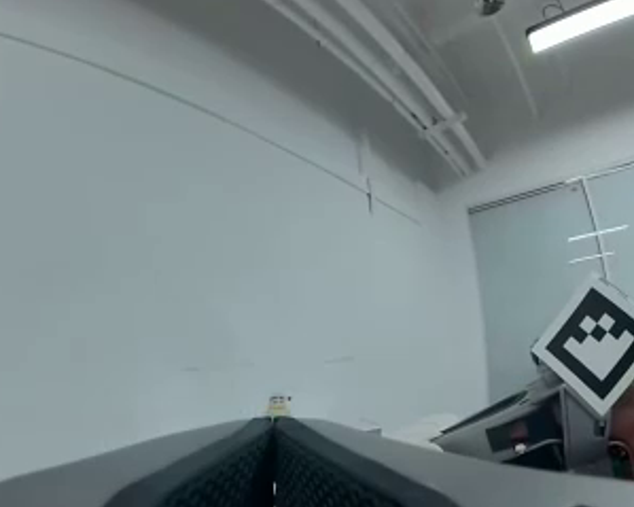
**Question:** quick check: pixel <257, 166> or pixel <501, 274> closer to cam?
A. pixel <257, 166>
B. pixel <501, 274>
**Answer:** A

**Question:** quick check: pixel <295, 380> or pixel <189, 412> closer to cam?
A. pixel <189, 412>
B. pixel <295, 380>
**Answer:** A

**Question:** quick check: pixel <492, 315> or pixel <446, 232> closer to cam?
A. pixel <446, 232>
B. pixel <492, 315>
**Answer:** B

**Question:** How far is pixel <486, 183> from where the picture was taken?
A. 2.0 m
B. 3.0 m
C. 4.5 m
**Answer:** B

